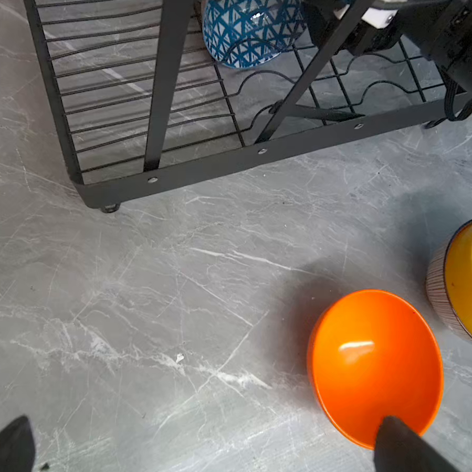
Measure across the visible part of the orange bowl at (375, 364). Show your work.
Real span ~ 10.7 cm
Opposite edges: (312, 385), (438, 349)
Span in pixels = sqrt((438 - 312)**2 + (385 - 349)**2) = 131 px
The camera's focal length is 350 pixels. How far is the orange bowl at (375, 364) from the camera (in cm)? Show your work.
Depth = focal length * real span / span in pixels = 350 * 10.7 / 131 = 28.6 cm
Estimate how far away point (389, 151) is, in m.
0.390
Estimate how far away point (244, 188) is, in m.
0.350
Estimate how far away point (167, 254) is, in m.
0.321
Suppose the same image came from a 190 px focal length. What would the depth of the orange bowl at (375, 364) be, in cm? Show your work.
Depth = focal length * real span / span in pixels = 190 * 10.7 / 131 = 15.5 cm
